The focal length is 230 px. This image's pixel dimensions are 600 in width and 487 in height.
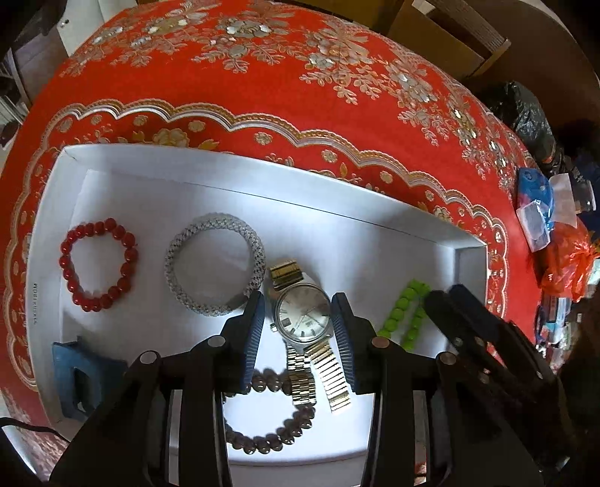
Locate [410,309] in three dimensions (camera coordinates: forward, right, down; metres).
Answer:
(0.158, 0.087, 0.049)

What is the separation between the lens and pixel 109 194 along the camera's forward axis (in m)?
0.114

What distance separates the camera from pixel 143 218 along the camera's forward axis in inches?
4.72

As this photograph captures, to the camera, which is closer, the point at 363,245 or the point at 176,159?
the point at 176,159

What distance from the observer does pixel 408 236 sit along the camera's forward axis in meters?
0.168

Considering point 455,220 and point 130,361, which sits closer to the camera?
point 130,361

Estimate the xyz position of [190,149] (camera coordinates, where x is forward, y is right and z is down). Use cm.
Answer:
(10.2, -5.4, -4.9)

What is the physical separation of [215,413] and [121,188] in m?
0.143

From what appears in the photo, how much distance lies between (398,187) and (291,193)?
0.097m

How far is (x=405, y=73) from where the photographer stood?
21.3 centimetres

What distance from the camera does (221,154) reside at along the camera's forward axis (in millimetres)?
106

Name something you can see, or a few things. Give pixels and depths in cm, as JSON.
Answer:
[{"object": "red floral cloth", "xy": [263, 74], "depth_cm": 15.8}, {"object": "white tray", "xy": [338, 194], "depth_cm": 13.1}]

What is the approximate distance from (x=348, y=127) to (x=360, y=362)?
17.2 centimetres

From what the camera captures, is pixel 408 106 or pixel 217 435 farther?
pixel 408 106

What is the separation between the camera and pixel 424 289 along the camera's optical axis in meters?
0.159

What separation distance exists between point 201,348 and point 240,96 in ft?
0.566

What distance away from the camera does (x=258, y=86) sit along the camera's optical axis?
0.155 meters

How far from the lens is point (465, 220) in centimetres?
19.6
